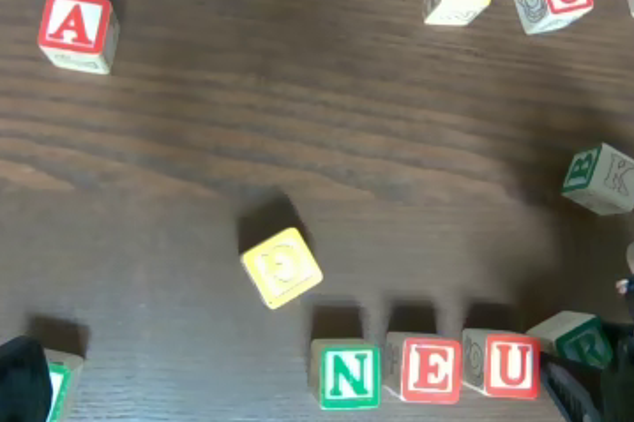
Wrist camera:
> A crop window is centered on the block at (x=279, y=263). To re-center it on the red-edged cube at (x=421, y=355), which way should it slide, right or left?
right
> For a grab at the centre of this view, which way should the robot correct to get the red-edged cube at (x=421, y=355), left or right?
right
